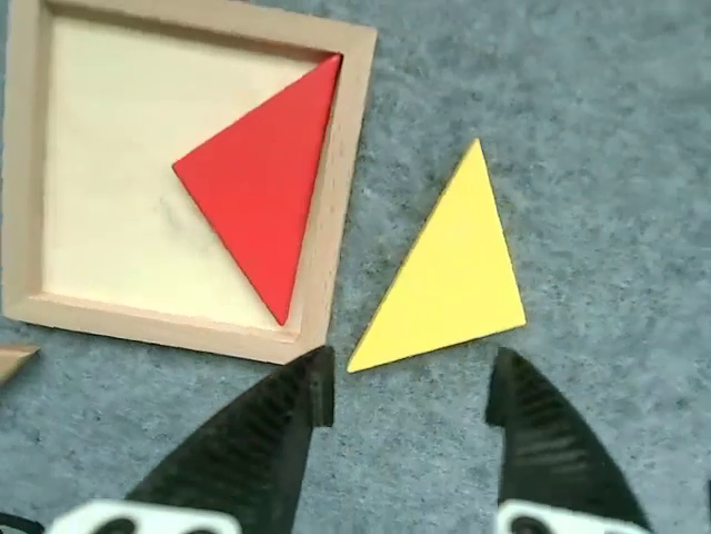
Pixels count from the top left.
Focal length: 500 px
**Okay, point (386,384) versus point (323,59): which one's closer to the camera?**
point (323,59)

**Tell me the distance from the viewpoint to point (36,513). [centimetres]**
approximately 21.7 cm

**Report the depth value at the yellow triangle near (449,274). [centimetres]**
approximately 17.9 cm

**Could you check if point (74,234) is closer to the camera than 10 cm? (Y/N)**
N

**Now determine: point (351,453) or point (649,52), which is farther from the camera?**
point (351,453)

